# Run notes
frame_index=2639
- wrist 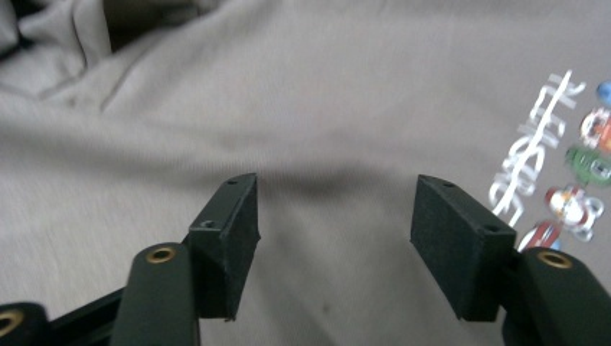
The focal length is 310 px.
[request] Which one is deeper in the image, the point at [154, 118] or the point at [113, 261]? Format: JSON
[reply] {"answer": "point at [154, 118]"}
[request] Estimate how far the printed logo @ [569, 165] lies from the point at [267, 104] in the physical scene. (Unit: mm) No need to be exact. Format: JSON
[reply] {"answer_mm": 131}
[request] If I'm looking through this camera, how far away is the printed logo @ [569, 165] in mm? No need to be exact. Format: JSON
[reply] {"answer_mm": 126}
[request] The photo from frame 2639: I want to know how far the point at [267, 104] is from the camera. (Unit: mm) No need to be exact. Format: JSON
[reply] {"answer_mm": 150}
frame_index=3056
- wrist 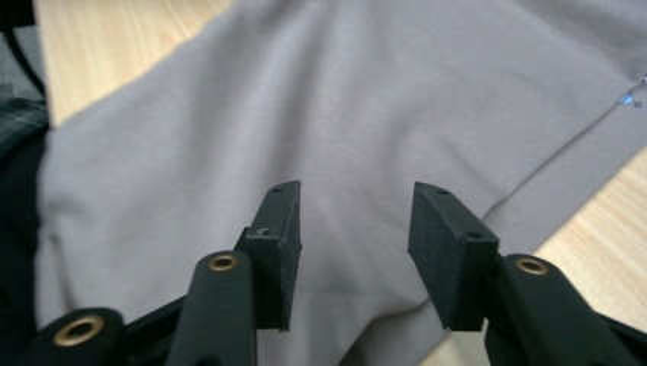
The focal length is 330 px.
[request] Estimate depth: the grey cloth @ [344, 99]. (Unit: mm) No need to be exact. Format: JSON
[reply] {"answer_mm": 175}
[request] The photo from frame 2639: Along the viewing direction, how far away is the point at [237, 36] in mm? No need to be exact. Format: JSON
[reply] {"answer_mm": 175}
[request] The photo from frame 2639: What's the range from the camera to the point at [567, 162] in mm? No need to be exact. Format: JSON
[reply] {"answer_mm": 127}
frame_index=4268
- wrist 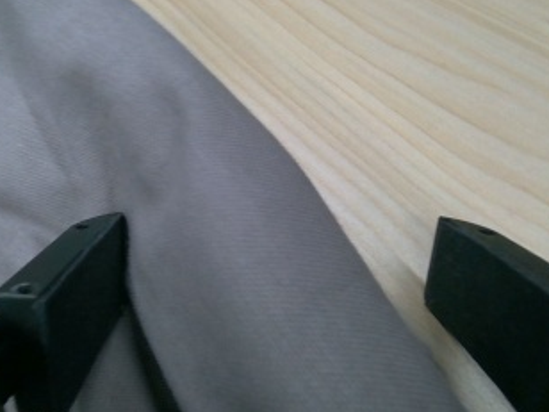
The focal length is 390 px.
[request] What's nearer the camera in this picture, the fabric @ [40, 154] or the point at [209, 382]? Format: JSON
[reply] {"answer": "point at [209, 382]"}
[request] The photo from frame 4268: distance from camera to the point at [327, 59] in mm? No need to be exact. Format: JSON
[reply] {"answer_mm": 152}
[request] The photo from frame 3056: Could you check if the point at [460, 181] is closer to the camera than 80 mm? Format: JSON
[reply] {"answer": false}
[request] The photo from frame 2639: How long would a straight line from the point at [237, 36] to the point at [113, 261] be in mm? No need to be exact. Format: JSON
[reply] {"answer_mm": 131}
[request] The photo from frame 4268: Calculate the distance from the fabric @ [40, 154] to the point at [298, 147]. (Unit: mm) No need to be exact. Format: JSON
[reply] {"answer_mm": 79}
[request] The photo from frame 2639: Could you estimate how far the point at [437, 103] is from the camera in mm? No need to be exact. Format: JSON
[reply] {"answer_mm": 145}
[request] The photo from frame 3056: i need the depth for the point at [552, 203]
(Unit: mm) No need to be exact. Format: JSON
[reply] {"answer_mm": 139}
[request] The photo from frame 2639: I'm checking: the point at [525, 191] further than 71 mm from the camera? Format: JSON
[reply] {"answer": true}
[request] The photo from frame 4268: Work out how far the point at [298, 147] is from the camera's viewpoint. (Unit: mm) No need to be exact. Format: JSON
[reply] {"answer_mm": 130}
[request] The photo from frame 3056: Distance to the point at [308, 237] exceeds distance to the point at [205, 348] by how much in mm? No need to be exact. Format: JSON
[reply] {"answer_mm": 81}
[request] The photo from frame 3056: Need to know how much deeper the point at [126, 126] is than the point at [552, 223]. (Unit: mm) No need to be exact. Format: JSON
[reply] {"answer_mm": 35}
